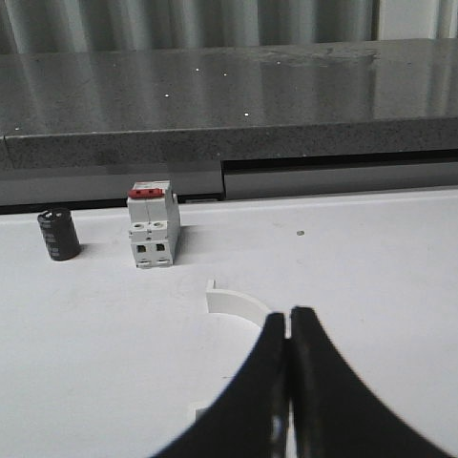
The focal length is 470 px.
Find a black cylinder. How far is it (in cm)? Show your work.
Pixel: (56, 226)
Edge pixels: (51, 209), (68, 258)
Size in the image = sqrt((68 - 51)^2 + (258 - 209)^2) = 52 px
True size: about 5.1 cm
Distance from the camera = focal length * true size / size in the image = 470 * 5.1 / 52 = 46.1 cm
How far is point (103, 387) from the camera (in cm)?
32.7
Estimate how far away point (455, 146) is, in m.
0.556
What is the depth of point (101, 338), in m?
0.370
